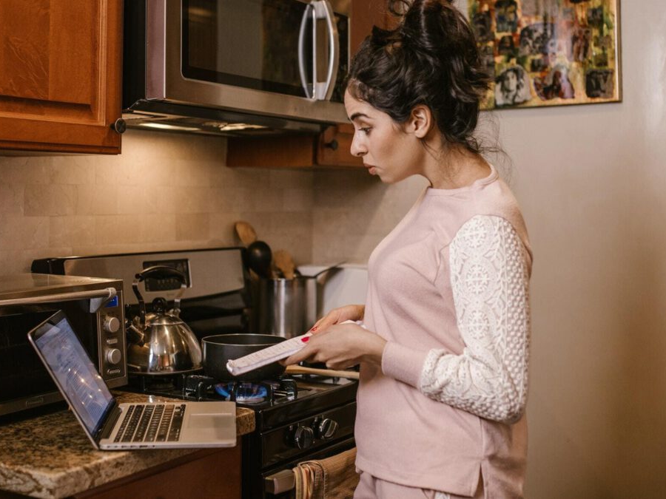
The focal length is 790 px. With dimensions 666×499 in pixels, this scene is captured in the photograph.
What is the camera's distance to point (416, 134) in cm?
138

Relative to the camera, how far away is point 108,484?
1367 mm

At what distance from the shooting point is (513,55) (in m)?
2.54

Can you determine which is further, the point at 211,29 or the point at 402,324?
the point at 211,29

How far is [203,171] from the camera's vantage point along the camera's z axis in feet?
8.18

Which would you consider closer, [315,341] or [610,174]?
[315,341]

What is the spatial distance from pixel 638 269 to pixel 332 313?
1.12m

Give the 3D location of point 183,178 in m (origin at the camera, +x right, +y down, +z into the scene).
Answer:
(-0.46, -0.22, 2.42)

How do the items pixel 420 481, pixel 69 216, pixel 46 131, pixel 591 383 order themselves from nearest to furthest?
pixel 420 481 < pixel 46 131 < pixel 69 216 < pixel 591 383

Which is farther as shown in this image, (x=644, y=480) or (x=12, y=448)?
(x=644, y=480)

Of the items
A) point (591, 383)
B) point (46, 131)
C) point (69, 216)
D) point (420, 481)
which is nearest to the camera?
point (420, 481)

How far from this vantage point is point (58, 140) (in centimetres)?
164

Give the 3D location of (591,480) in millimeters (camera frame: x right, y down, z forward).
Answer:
(810, 723, 2473)

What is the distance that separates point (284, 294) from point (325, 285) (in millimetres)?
257

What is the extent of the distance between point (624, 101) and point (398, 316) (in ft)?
4.49

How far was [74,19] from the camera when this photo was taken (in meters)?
1.66

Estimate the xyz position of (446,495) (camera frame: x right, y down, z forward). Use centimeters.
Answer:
(19, 41, 132)

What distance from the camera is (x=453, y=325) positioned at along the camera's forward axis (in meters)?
1.34

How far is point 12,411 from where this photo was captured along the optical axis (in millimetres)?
1543

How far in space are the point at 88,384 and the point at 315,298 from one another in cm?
126

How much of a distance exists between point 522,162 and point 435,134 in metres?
1.26

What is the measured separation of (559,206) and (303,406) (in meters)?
1.15

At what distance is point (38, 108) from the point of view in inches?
63.3
